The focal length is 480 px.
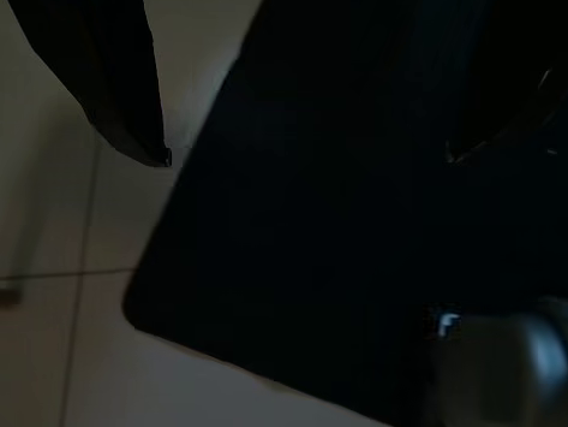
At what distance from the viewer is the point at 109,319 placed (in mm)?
677

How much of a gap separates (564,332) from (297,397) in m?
0.420

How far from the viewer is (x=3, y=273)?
2.398 feet

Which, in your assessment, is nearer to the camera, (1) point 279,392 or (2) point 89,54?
(2) point 89,54

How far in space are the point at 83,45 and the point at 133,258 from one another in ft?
2.214

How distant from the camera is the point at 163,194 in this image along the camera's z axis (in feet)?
2.446

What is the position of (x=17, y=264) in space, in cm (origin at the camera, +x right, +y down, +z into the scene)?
(-42.1, 8.0, 73.3)

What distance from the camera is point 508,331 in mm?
267

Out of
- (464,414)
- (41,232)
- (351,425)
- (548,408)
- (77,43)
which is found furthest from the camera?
(41,232)

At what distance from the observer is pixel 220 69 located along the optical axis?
830mm

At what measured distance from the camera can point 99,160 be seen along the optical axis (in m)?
0.786

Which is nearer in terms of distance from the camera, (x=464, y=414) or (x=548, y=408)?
(x=548, y=408)

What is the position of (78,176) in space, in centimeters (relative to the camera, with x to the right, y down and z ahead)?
(-34.2, -6.2, 78.0)

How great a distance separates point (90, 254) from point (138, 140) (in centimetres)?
68.5

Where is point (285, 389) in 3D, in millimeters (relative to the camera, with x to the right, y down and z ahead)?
(1, 226, 612)

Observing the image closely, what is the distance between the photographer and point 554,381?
234mm

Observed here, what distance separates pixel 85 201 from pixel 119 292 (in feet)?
0.562

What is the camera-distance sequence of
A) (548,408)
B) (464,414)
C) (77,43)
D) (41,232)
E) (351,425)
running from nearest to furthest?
1. (77,43)
2. (548,408)
3. (464,414)
4. (351,425)
5. (41,232)

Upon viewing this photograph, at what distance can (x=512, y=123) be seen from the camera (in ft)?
0.302

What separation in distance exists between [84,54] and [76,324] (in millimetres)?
694

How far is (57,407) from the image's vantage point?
64.2 cm

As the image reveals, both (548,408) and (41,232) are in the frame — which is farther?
(41,232)

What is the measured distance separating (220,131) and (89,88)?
28.07 inches
